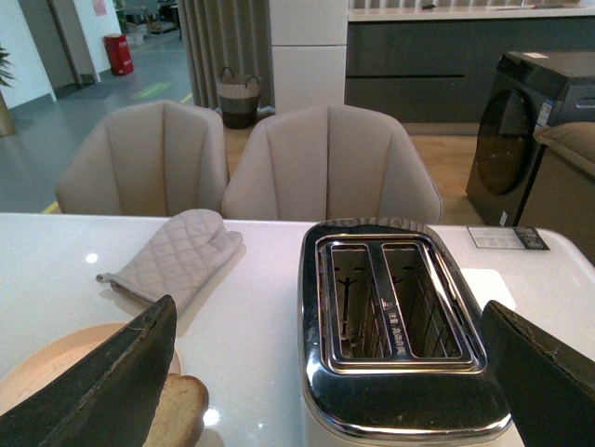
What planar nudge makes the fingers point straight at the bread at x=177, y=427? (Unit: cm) Aligning the claw with the bread at x=177, y=427 in the end effector's frame takes 12.5 cm left and 27.7 cm down.
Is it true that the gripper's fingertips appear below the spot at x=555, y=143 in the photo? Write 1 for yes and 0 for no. 1.
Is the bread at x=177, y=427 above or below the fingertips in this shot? The bread at x=177, y=427 appears below the fingertips in the shot.
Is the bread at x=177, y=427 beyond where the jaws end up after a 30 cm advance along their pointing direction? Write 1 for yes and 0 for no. 0
